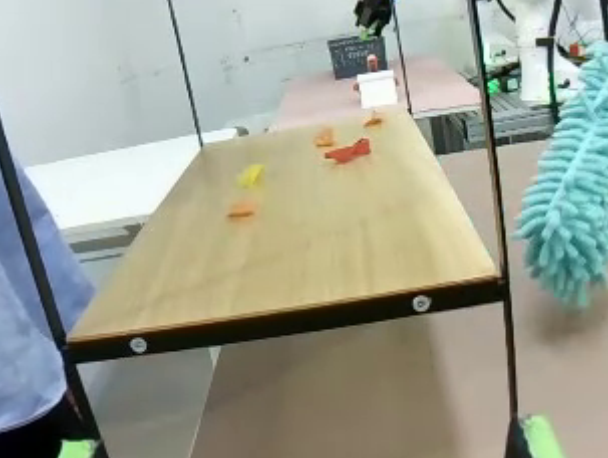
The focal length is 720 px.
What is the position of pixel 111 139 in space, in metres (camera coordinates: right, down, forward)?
(-0.857, -0.403, 3.138)

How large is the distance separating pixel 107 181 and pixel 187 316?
1.221m

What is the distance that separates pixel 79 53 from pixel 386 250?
2.819 meters

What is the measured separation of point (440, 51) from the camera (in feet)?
10.295

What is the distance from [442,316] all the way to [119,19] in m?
3.150

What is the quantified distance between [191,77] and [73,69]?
79.6 centimetres

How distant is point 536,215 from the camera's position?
0.531 m

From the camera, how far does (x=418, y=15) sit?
309.3 cm

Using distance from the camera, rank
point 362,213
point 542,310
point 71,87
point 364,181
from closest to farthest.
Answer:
point 362,213
point 364,181
point 542,310
point 71,87

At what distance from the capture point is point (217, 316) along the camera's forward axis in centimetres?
31.7

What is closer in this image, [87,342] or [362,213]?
[87,342]

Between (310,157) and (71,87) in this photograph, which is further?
(71,87)

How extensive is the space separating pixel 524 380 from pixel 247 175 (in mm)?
253

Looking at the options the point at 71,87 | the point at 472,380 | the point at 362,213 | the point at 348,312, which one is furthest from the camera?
the point at 71,87

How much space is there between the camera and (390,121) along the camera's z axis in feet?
2.013

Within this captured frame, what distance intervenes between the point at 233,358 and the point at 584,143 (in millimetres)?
341

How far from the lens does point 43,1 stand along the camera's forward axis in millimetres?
2550

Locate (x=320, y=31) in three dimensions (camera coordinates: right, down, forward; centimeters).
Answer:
(8.3, -95.3, 340.4)

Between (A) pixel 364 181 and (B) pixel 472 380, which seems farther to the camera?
(B) pixel 472 380

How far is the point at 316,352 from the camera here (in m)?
0.599

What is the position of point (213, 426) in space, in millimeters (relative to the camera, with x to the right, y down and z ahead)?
(-66, 146, 517)

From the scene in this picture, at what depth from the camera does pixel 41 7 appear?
8.330ft

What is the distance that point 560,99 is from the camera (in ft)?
6.196
